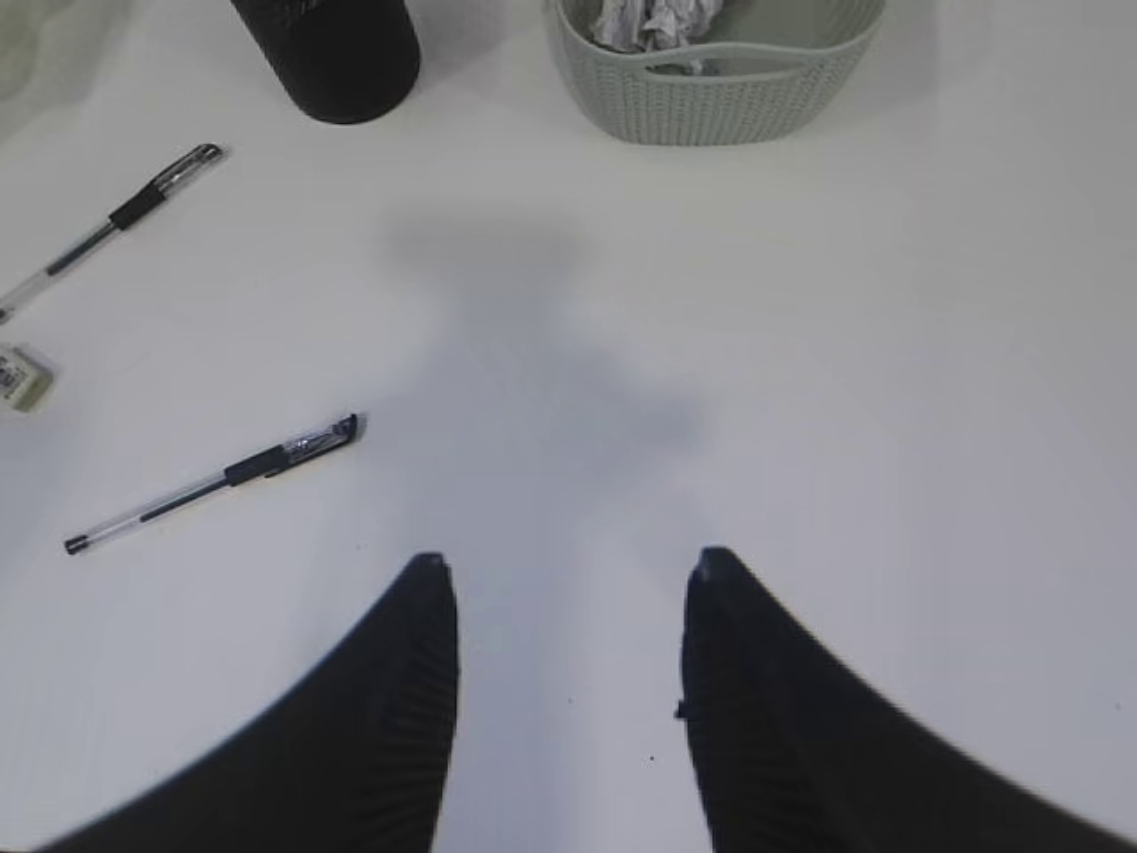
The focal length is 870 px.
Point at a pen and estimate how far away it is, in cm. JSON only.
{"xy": [306, 448], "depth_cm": 43.0}
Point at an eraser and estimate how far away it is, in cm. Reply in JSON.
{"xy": [29, 390], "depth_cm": 44.6}
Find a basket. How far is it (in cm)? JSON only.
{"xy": [779, 57], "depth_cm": 38.0}
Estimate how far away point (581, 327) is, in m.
0.445
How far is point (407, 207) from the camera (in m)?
0.471
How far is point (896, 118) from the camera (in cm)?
46.4
